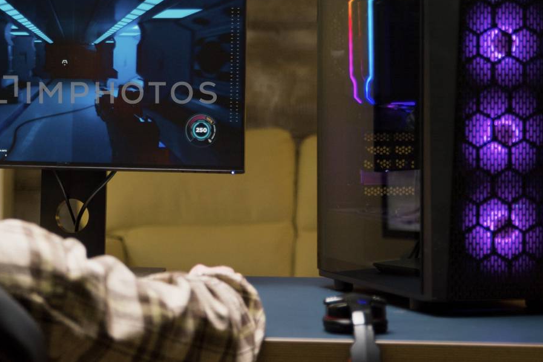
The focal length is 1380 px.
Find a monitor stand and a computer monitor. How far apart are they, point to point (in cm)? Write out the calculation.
Monitor stand: at (77, 199), depth ≈ 255.8 cm
Computer monitor: at (73, 62), depth ≈ 252.1 cm
Difference across the image ≈ 25.3 cm
Depth difference = 255.8 - 252.1 = 3.7 cm
Distance = √(difference across the image² + depth difference²) = √(25.3² + 3.7²) = 25.6 cm
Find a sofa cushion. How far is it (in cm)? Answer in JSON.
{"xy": [213, 247], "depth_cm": 411.3}
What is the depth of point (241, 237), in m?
4.14
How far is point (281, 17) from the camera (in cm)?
467.1
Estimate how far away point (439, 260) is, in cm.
234.5
